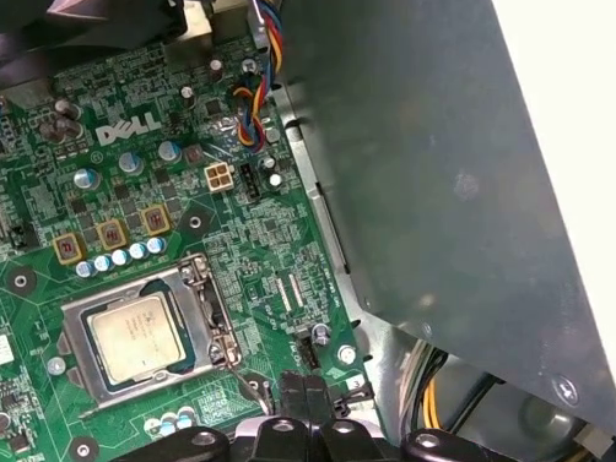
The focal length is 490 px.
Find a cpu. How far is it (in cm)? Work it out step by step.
Location: (138, 337)
Opposite edges: (99, 352), (176, 325)
Size in pixels = sqrt((176 - 99)^2 + (352 - 325)^2) = 82 px
Real size ≈ 3.3 cm
Depth = focal length * real size / size in pixels = 490 * 3.3 / 82 = 19.7 cm
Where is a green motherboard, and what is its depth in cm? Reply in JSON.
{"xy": [136, 200], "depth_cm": 20.4}
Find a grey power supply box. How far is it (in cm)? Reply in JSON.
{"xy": [466, 146], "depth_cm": 9.4}
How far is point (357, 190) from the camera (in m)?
0.173
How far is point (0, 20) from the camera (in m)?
0.116
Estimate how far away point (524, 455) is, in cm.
23.7
